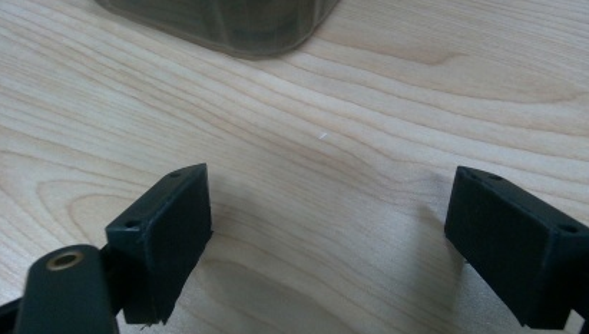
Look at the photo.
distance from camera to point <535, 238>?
Approx. 62 millimeters
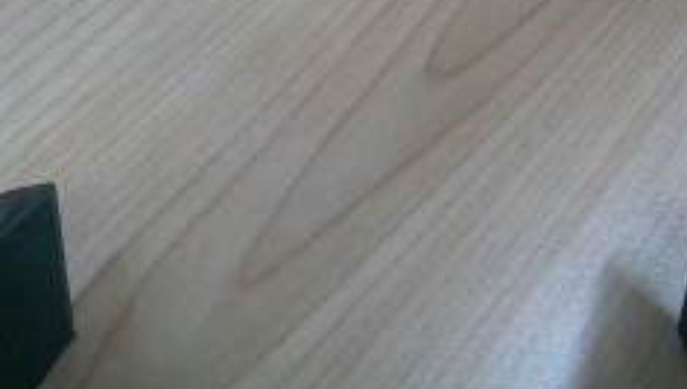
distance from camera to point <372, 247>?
Approx. 102 millimeters
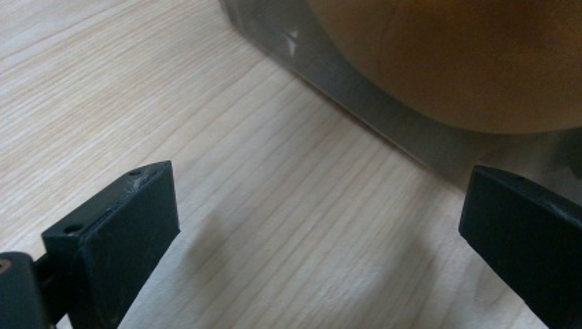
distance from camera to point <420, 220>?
Approx. 110 millimeters
